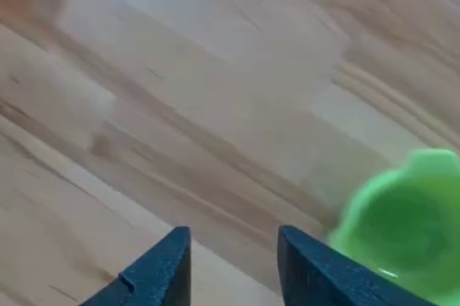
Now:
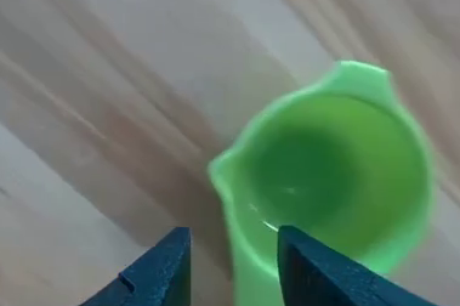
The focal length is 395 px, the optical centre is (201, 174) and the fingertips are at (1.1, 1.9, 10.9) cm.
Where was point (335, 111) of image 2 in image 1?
[422, 184]
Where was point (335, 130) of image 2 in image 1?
[426, 196]
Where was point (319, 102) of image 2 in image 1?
[407, 180]
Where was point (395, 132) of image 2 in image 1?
out of view
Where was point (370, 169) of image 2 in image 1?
out of view
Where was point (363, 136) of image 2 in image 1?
[451, 199]
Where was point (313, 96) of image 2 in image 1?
[401, 176]
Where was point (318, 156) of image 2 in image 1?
[416, 215]
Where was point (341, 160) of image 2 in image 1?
[437, 217]
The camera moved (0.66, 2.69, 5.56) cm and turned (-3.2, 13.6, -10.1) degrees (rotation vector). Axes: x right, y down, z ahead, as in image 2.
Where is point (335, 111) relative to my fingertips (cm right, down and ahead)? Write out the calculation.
Match in image 1: (422, 184)
Lens distortion: small
Corrected for the turn = (422, 184) rotated by (3.2, -13.6, 10.1) degrees = (309, 189)
Disparity in y = 189 - 111 = 78 px
Pixels from centre = 189 - 174 = 15 px
Depth = (focal length * move down - pixels from centre * move ahead) / disparity = (395 * 2.69 - 15 * 5.56) / 78 = (1062.55 - 83.4) / 78 = 979.15 / 78 = 12.6 cm
Right of the camera = (x - centre x) * depth / focal length = (335 - 201) * 12.6 / 395 = 4.3 cm
Down from the camera = (y - centre y) * depth / focal length = (111 - 174) * 12.6 / 395 = -2.0 cm
From the fingertips = (right, down, depth) - fingertips = (4.3, -2.0, 12.6) - (1.1, 1.9, 10.9) = (3.2, -3.9, 1.7) cm
If I closed now, would that point be between the fingertips? no
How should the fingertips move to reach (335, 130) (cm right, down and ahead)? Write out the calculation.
Match in image 1: (426, 196)
Lens distortion: small
Corrected for the turn = (426, 196) rotated by (3.2, -13.6, 10.1) degrees = (310, 200)
Disparity in y = 200 - 130 = 70 px
Pixels from centre = 200 - 174 = 26 px
Depth = (focal length * move down - pixels from centre * move ahead) / disparity = (395 * 2.69 - 26 * 5.56) / 70 = (1062.55 - 144.56) / 70 = 917.99 / 70 = 13.1 cm
Right of the camera = (x - centre x) * depth / focal length = (335 - 201) * 13.1 / 395 = 4.4 cm
Down from the camera = (y - centre y) * depth / focal length = (130 - 174) * 13.1 / 395 = -1.5 cm
From the fingertips = (right, down, depth) - fingertips = (4.4, -1.5, 13.1) - (1.1, 1.9, 10.9) = (3.3, -3.4, 2.2) cm
If I closed now, would that point be between the fingertips? no
